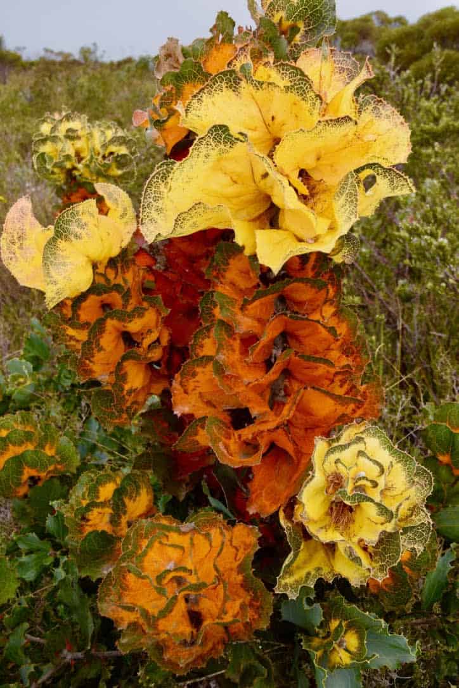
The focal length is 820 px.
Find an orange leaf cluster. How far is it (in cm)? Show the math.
Position in the image: (271, 370)
Edge pixels: (260, 513), (291, 259)
Apparent size = √((291 - 260)² + (513 - 259)²) = 256 px
True size ≈ 21.1 cm
Depth = focal length · true size / apparent size = 820 · 21.1 / 256 = 67.6 cm
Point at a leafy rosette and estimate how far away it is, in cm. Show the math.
Position in the image: (281, 158)
Edge pixels: (141, 210), (401, 117)
Apparent size = √((401 - 141)² + (210 - 117)²) = 276 px
True size ≈ 19.9 cm
Depth = focal length · true size / apparent size = 820 · 19.9 / 276 = 59.1 cm
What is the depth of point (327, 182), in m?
0.61
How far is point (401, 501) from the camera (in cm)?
64.2
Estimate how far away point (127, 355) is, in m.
0.72
